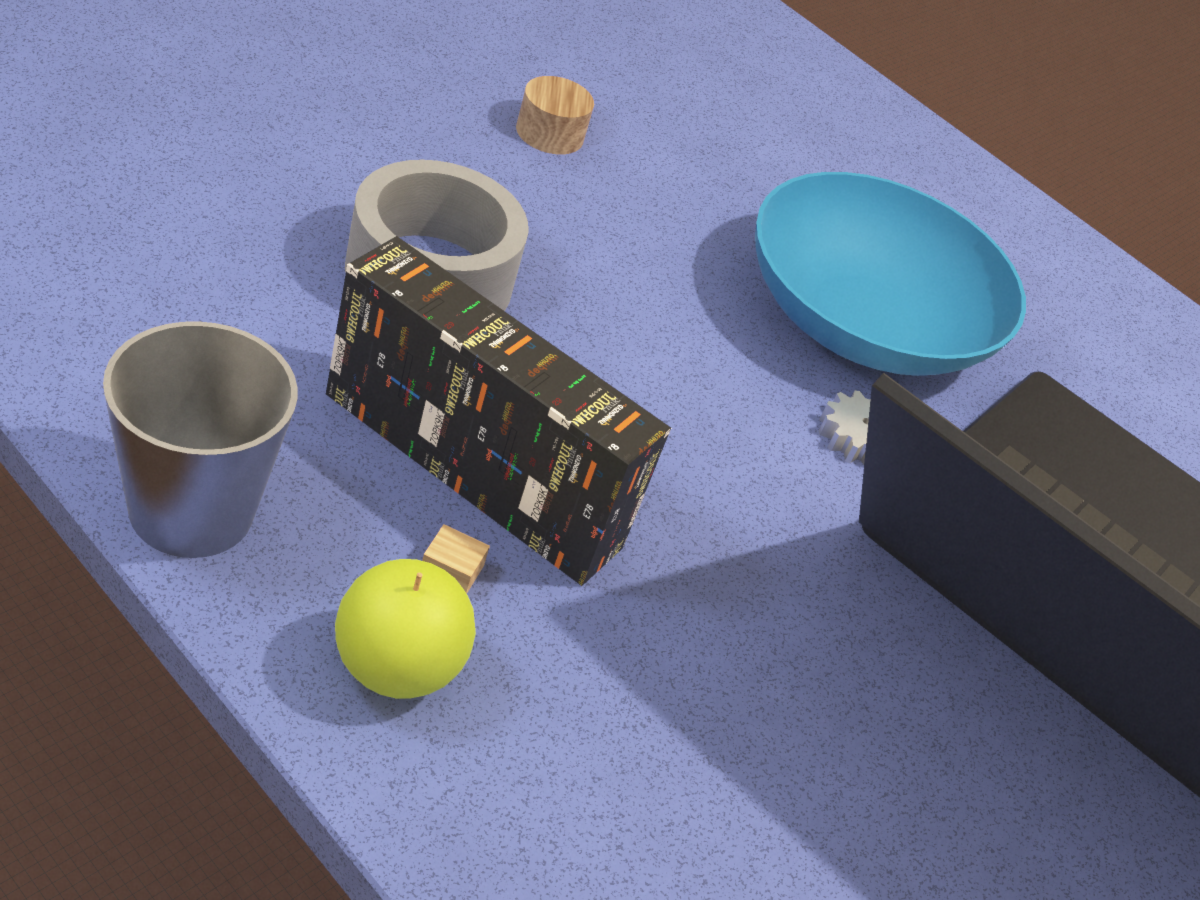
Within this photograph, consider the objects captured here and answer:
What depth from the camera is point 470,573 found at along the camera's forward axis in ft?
2.39

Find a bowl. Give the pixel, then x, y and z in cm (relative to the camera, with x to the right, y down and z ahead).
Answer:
[887, 274], at (19.3, -11.8, 100.8)

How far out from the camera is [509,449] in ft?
2.43

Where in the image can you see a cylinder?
(554, 115)

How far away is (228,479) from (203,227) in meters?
0.26

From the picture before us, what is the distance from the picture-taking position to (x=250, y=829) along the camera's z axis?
4.364ft

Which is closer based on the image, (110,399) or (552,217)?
(110,399)

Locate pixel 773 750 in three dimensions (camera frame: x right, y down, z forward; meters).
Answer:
(0.083, 0.144, 0.719)

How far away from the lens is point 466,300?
746mm

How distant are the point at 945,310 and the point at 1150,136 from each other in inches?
74.30

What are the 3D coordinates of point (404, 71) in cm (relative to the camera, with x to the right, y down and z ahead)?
(-13.6, -26.3, 104.1)

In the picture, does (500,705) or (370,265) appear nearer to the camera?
(500,705)

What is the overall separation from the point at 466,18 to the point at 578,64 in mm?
90

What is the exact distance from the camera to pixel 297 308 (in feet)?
2.79

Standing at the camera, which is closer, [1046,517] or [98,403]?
[1046,517]

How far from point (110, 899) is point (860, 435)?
782mm

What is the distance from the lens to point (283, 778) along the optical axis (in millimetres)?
648

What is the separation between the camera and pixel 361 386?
0.79 metres

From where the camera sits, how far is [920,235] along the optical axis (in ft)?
3.32
